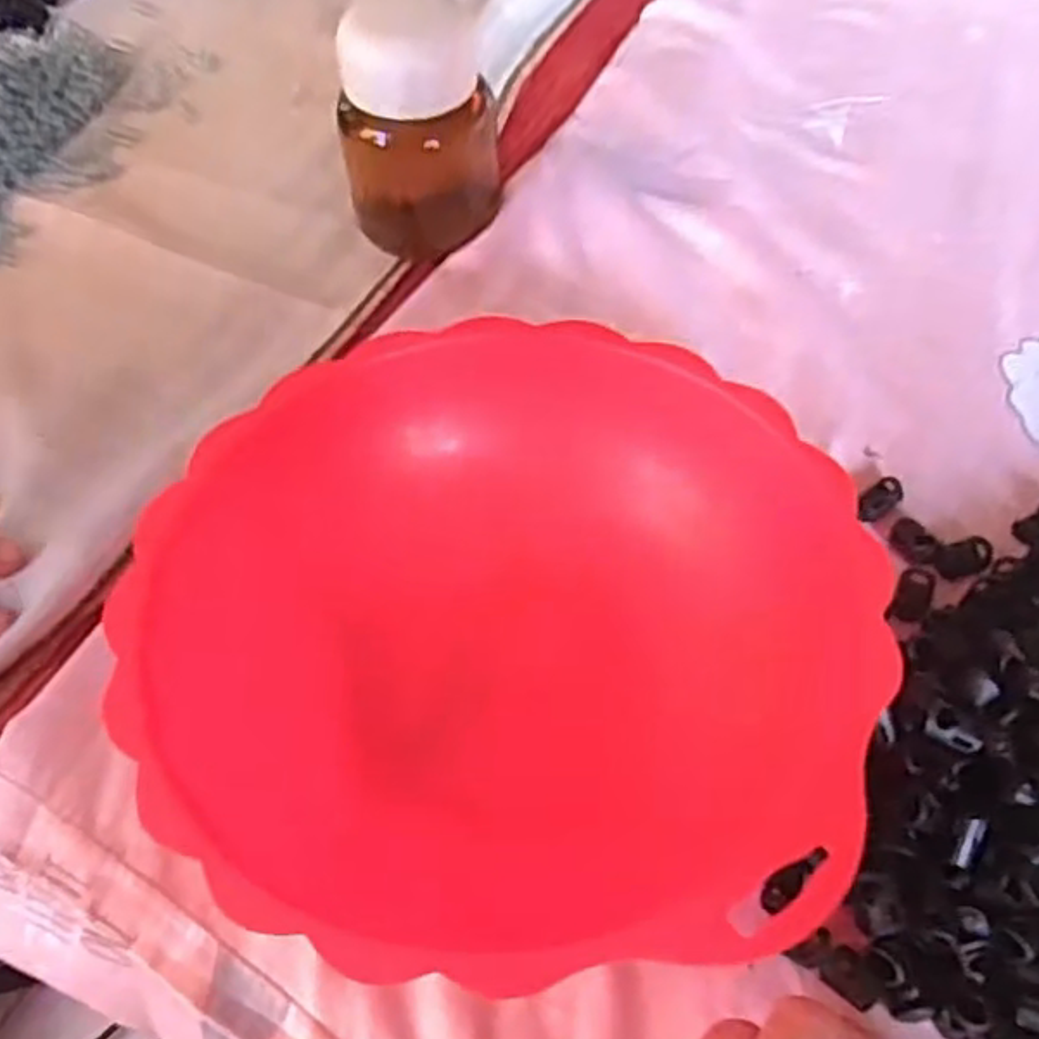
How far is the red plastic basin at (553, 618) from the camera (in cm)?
35.1
